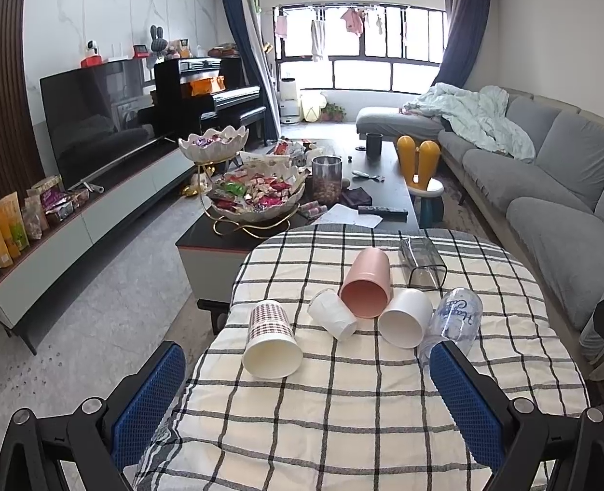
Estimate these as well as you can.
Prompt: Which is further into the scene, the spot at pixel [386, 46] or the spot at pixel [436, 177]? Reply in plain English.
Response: The spot at pixel [386, 46], by depth.

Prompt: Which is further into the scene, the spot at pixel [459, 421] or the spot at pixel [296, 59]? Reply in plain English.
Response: The spot at pixel [296, 59], by depth.

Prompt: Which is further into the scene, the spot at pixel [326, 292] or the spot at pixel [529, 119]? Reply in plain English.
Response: The spot at pixel [529, 119], by depth.

